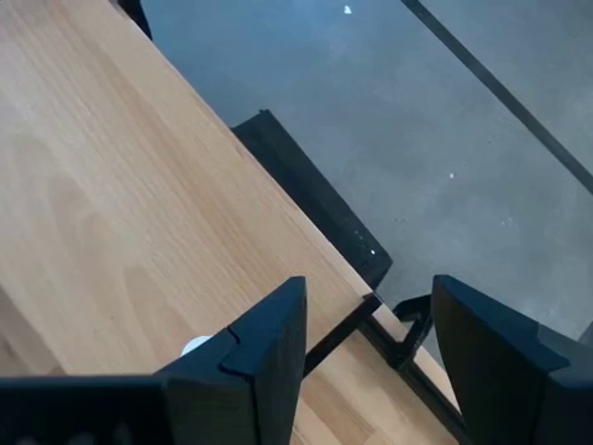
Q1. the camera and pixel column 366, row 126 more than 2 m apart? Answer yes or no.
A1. no

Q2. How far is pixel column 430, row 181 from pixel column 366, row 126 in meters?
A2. 0.32

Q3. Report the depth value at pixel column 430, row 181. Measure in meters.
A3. 1.48

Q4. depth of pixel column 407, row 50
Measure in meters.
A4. 1.64

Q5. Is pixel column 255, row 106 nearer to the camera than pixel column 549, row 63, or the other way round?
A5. pixel column 255, row 106

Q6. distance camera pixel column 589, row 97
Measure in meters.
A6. 1.72

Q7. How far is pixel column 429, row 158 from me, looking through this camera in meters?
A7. 1.50

